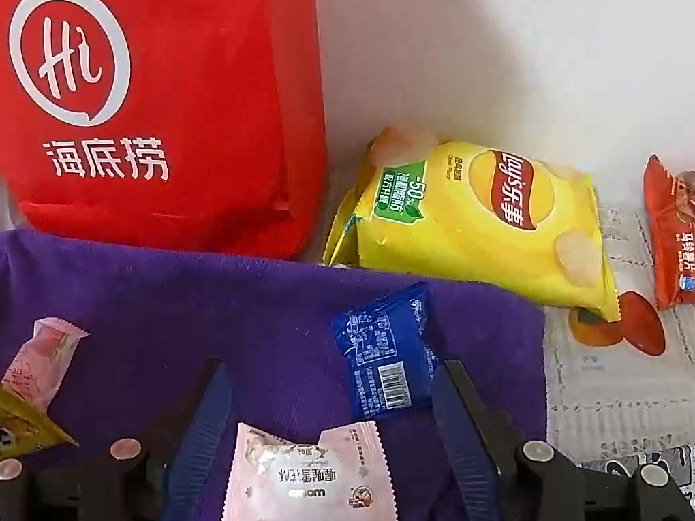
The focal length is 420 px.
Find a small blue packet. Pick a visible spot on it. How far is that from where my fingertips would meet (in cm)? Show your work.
Where the fingertips would meet: at (336, 377), depth ~ 12.9 cm
Small blue packet: at (390, 358), depth ~ 19.7 cm
Forward = object depth - fingertip depth = 19.7 - 12.9 = 6.8 cm
Right of the fingertips ~ 2.6 cm
Down from the fingertips ~ 1.0 cm
Distance = sqrt(forward**2 + right**2 + down**2) = sqrt(6.8**2 + 2.6**2 + 1.0**2) = 7.3 cm
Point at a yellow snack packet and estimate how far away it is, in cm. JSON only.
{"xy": [469, 211], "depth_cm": 23.9}
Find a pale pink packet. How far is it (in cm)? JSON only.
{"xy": [332, 481], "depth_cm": 16.3}
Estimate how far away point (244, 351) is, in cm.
22.1
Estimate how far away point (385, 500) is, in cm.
16.3
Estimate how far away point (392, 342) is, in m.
0.198
